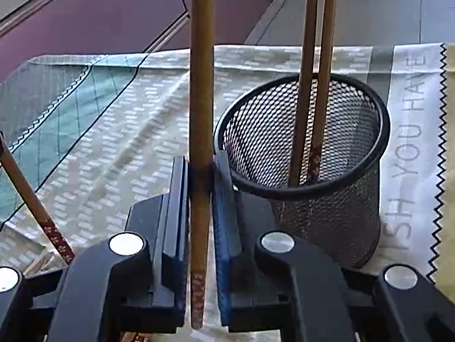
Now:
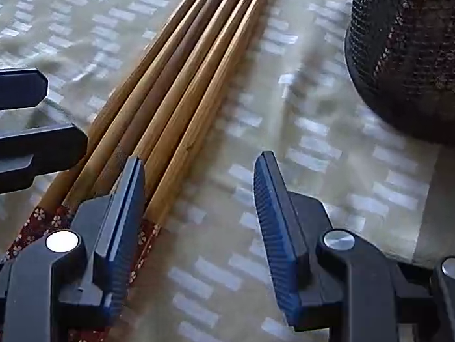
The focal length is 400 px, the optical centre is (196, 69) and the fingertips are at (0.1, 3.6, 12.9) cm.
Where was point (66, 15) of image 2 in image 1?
[89, 216]
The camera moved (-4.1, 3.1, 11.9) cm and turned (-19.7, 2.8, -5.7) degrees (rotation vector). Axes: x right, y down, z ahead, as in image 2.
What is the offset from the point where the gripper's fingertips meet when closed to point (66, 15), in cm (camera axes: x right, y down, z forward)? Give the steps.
In image 1: (89, 216)
Lens distortion: too large to triangulate
Estimated depth ≈ 21.0 cm
Right of the camera ≈ -7.1 cm
Down from the camera ≈ -3.0 cm
From the fingertips = (right, down, depth) - fingertips = (-7.1, -3.0, 21.0) - (0.1, 3.6, 12.9) = (-7.2, -6.6, 8.1) cm
Between the fingers? no
